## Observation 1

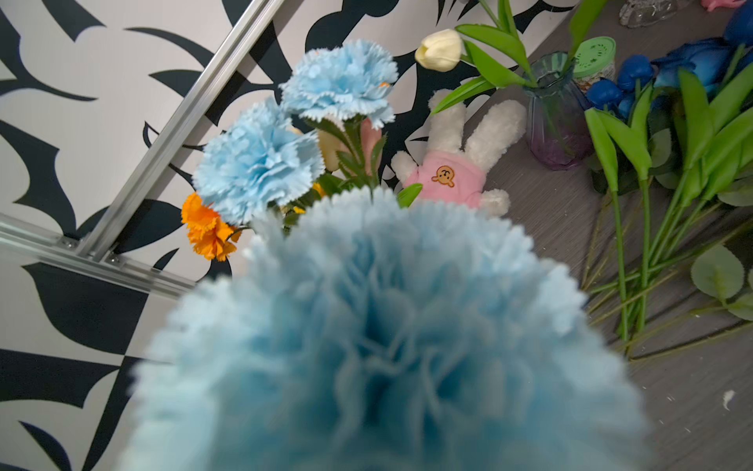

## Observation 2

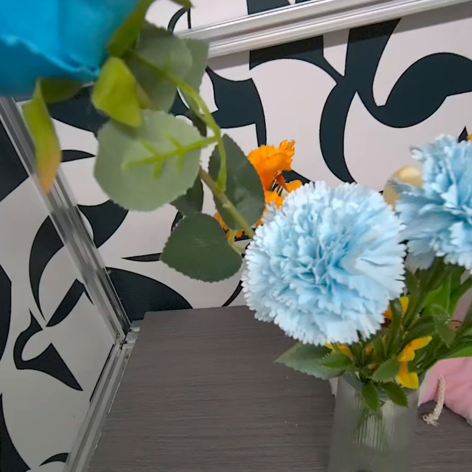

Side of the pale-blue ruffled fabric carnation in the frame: right.
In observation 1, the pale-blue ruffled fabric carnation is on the left.
